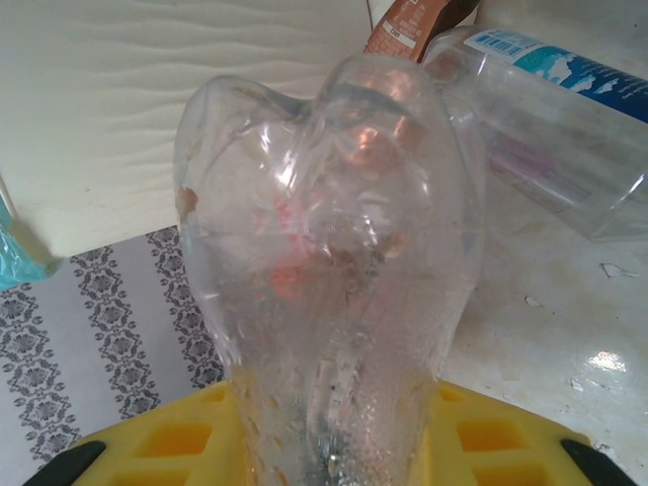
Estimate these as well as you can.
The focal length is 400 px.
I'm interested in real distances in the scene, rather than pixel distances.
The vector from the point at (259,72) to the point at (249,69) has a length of 0.7 cm.
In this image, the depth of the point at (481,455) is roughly 6.0 cm.
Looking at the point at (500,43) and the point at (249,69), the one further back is the point at (249,69).
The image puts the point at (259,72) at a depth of 24.3 cm.
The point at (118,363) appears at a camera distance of 72.2 cm.
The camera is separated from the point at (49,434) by 65.9 cm.
